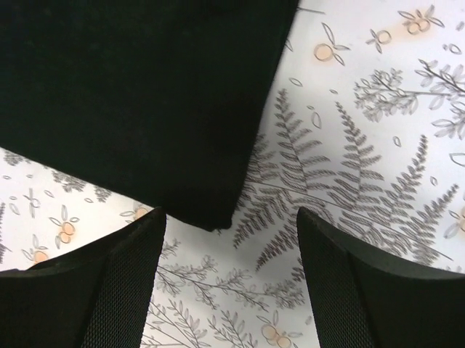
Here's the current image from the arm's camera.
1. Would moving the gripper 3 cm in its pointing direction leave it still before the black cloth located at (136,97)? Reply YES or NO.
YES
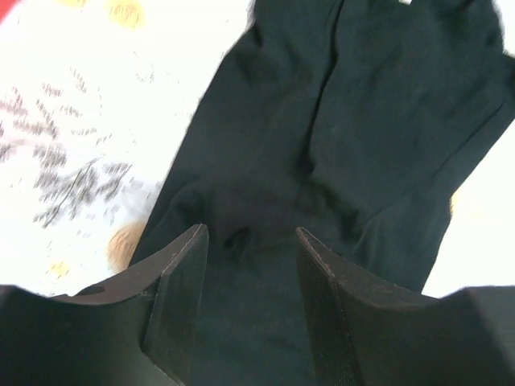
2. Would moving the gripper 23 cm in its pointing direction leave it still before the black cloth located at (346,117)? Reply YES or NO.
NO
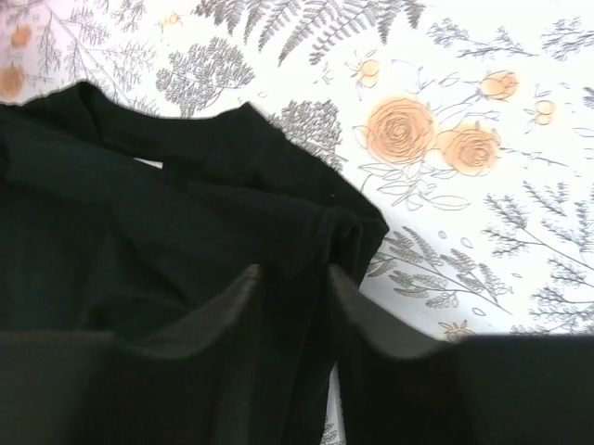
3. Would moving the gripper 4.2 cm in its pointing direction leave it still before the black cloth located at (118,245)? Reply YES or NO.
YES
